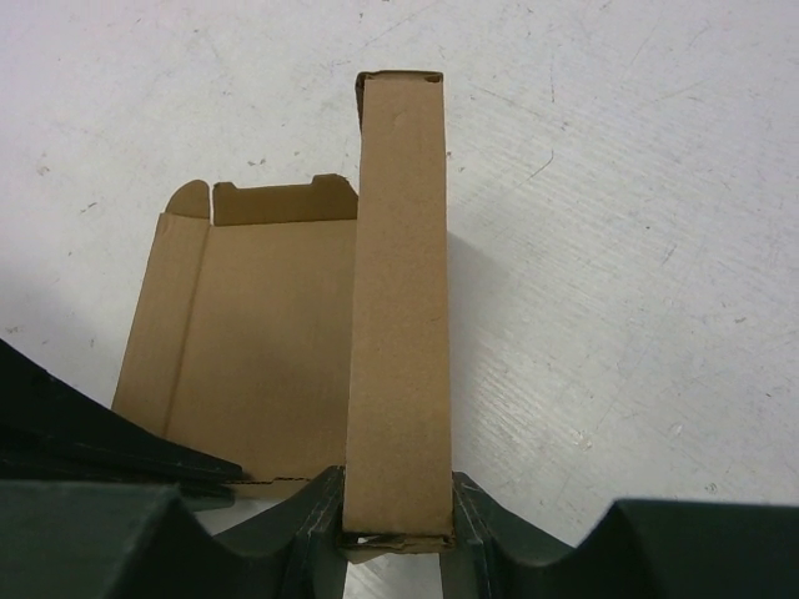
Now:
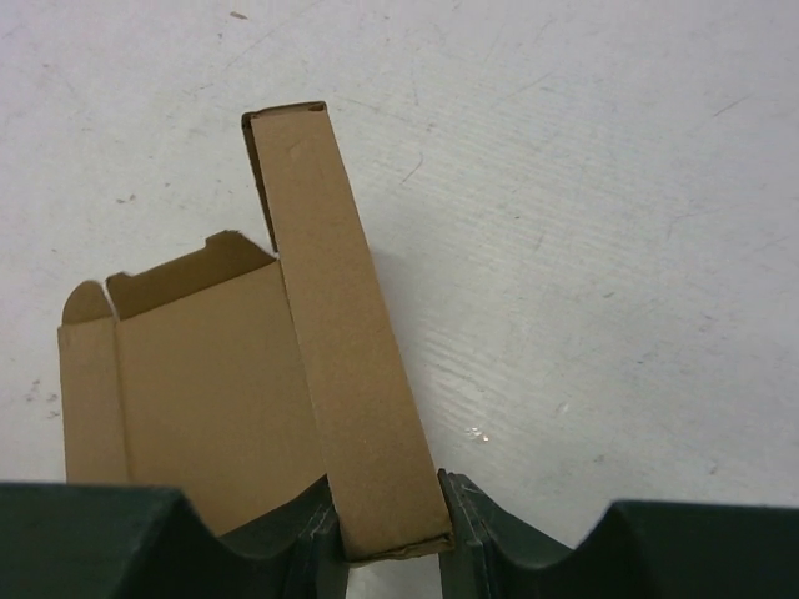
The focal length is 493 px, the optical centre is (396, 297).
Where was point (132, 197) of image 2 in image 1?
[263, 161]
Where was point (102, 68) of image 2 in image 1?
[247, 36]
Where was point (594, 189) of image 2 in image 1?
[736, 208]
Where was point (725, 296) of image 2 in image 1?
out of view
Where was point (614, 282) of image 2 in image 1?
[748, 307]
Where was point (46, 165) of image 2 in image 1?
[187, 122]
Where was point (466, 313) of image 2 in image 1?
[582, 316]
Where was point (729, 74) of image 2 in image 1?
out of view
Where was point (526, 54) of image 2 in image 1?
[675, 60]
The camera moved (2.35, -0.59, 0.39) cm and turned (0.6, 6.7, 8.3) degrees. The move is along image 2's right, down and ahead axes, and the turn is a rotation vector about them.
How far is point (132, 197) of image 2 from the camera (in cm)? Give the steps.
Same point in image 1: (263, 161)
Lens distortion: small
With the camera's turn undone = (263, 161) rotated by (-0.6, -6.7, -8.3) degrees = (181, 187)
Parallax in x = 181 − 132 = 49 px
Pixels from centre = 181 − 396 = -215 px
Depth = (focal length × move right − pixels from centre × move ahead) / parallax = (493 × 2.35 − (-215) × 0.39) / 49 = (1158.55 − (-83.85)) / 49 = 1242.4 / 49 = 25.4 cm
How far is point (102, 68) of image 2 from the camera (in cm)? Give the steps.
Same point in image 1: (247, 36)
Lens distortion: small
With the camera's turn undone = (247, 36) rotated by (-0.6, -6.7, -8.3) degrees = (145, 60)
Parallax in x = 145 − 102 = 43 px
Pixels from centre = 145 − 396 = -251 px
Depth = (focal length × move right − pixels from centre × move ahead) / parallax = (493 × 2.35 − (-251) × 0.39) / 43 = (1158.55 − (-97.89)) / 43 = 1256.44 / 43 = 29.2 cm
